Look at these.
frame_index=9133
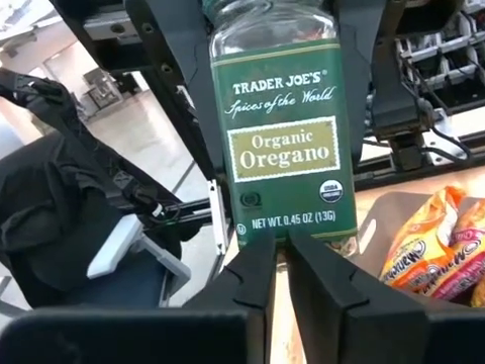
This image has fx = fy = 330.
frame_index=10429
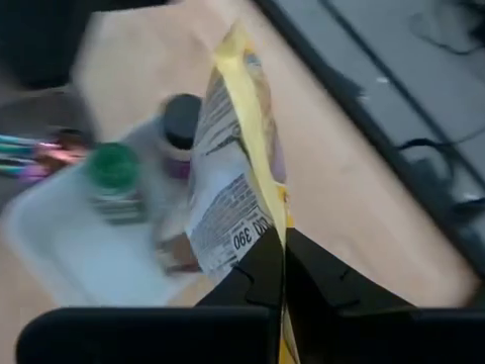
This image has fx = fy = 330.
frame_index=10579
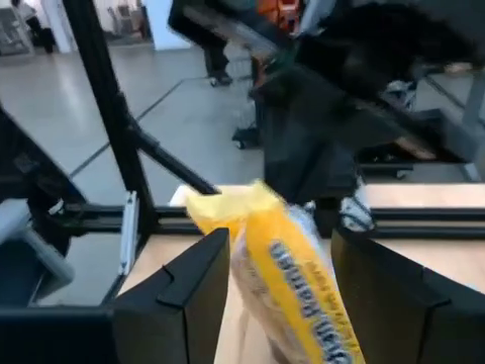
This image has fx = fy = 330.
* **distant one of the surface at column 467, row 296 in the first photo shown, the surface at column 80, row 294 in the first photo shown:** the surface at column 80, row 294 in the first photo shown
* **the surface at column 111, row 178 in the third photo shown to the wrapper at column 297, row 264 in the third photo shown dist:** 2670 mm
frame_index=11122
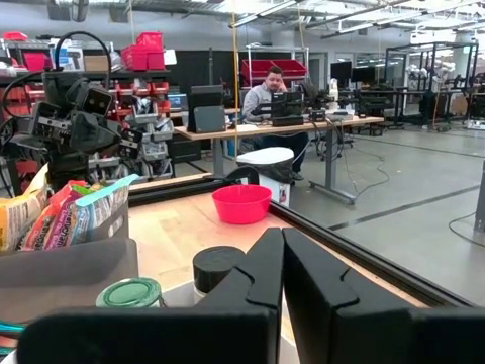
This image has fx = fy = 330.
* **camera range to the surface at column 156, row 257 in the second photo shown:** 337 mm
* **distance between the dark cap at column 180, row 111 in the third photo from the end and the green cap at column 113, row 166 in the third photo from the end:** 71 mm
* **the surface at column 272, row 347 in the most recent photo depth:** 38 mm
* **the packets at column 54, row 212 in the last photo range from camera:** 411 mm
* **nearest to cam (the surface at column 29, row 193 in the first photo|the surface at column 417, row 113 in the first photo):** the surface at column 417, row 113 in the first photo
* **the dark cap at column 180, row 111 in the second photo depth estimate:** 278 mm
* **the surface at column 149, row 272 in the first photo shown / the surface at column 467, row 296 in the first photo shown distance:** 1099 mm
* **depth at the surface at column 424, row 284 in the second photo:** 388 mm
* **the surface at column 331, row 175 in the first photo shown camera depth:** 104 mm
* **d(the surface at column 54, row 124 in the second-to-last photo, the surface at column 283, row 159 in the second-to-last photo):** 4224 mm
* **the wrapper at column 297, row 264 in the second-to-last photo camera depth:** 147 mm
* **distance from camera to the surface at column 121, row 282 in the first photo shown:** 1264 mm
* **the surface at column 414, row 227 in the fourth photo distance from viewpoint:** 2531 mm
